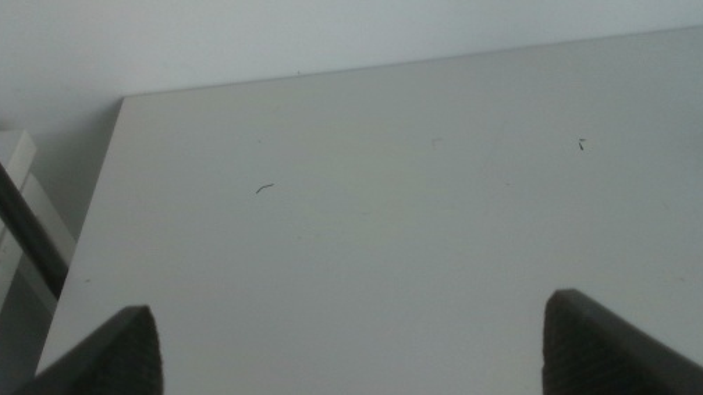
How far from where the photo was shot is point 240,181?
0.510 meters

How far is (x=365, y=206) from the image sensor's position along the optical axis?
1.553ft

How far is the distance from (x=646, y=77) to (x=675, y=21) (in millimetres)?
93

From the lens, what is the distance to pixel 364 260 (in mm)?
436

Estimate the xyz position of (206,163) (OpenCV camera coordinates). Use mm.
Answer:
(-122, -29, 531)

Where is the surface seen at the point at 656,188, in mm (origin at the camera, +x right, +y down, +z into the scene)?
(217, -7, 454)

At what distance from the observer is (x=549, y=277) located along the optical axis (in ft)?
1.343

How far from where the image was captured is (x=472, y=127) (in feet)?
1.730

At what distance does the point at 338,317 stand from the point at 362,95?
24.4 centimetres

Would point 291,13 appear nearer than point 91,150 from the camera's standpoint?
Yes

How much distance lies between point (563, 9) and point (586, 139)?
0.152 metres

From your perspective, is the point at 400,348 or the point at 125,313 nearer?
the point at 125,313

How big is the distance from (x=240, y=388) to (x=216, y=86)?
0.333 meters

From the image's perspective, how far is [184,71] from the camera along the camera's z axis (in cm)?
60.2

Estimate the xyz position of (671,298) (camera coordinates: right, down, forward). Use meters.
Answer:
(0.194, 0.061, 0.388)

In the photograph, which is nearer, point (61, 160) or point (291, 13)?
point (291, 13)

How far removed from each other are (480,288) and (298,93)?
27.3 cm

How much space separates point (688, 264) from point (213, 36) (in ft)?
1.403

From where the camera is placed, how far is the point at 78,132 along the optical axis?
2.107ft

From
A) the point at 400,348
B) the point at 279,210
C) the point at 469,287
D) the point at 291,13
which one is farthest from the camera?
the point at 291,13

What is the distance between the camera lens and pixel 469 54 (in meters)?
0.605

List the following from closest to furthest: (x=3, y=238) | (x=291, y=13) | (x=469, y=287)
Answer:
1. (x=469, y=287)
2. (x=3, y=238)
3. (x=291, y=13)

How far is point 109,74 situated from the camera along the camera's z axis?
599mm
